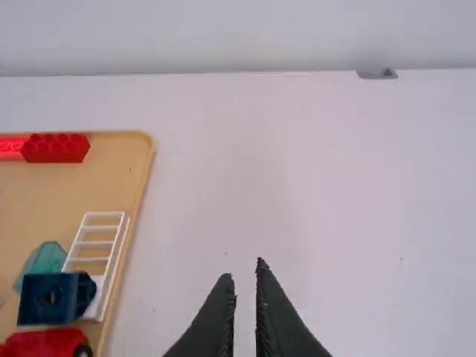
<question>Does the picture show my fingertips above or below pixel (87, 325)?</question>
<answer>In the picture, the fingertips are above pixel (87, 325).</answer>
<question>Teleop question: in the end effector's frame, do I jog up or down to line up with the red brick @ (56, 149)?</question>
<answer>Move down.</answer>
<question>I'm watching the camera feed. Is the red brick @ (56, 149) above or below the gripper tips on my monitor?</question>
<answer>In the image, the red brick @ (56, 149) is above the gripper tips.</answer>
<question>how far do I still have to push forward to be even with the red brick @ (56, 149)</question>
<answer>Roughly 0.24 m ahead of the tips.</answer>
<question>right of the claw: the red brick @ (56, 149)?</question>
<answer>No</answer>
